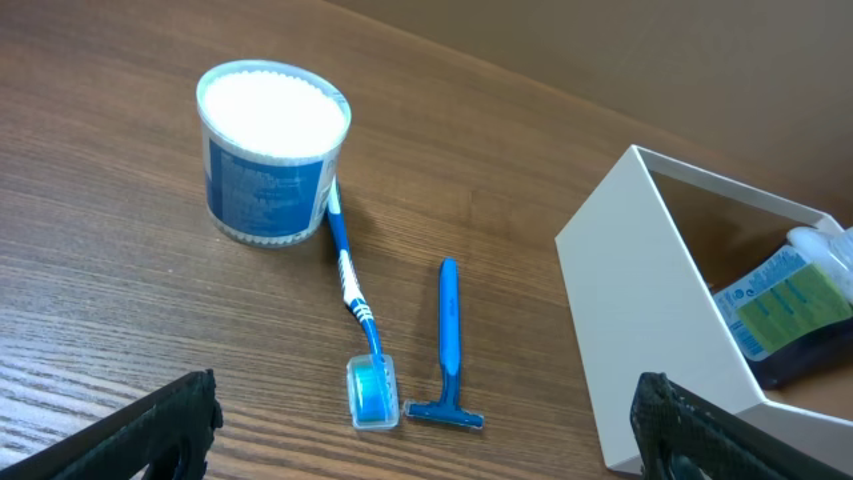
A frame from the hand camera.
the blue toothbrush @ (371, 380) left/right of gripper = left
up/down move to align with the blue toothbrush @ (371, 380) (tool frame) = 9 cm down
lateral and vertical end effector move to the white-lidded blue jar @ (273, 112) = 8 cm to the left / 3 cm up
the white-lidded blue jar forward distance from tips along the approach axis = 17 cm
